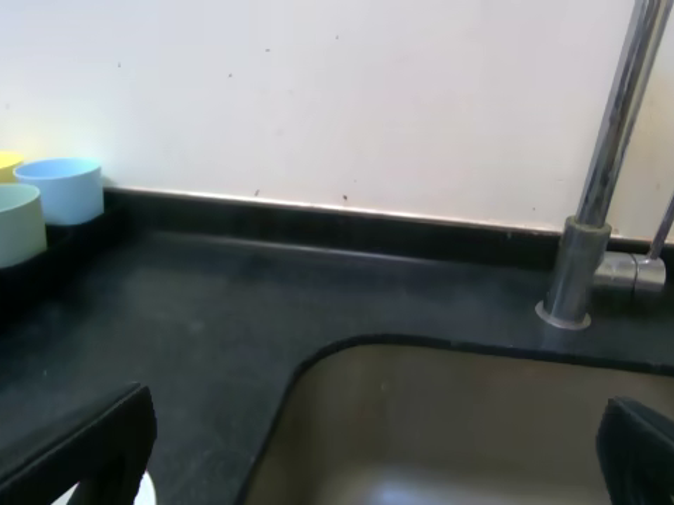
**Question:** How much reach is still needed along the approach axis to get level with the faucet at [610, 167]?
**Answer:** 27.4cm.

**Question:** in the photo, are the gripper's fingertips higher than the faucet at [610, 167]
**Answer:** No.

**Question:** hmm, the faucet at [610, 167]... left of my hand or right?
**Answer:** Right.

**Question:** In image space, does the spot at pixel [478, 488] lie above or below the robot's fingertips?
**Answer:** Below.

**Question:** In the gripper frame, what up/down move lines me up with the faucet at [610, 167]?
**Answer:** Down: 3.3cm.

